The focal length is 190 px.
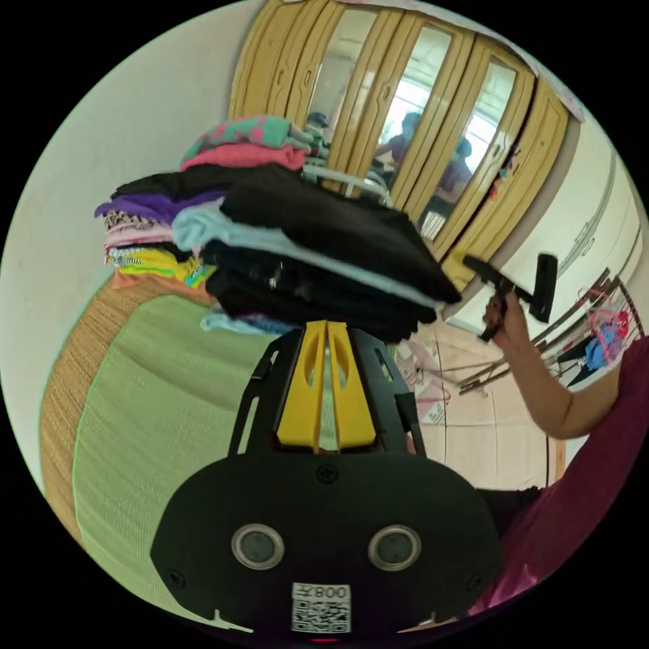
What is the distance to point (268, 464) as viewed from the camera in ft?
0.160

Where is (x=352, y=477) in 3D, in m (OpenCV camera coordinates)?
(0.007, 0.043, 0.046)

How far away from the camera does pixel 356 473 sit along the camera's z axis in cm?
4.7

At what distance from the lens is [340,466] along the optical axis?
0.162ft

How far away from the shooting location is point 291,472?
1.86 inches

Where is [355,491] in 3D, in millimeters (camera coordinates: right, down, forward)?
(8, 45, 43)

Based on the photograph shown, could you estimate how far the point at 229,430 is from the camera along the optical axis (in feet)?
1.123

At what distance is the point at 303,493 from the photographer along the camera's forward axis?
0.042 meters

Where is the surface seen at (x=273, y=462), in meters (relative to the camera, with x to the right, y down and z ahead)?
(-0.017, 0.040, 0.050)

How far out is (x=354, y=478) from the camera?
46 millimetres

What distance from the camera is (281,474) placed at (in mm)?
46

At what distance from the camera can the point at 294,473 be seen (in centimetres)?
4.7
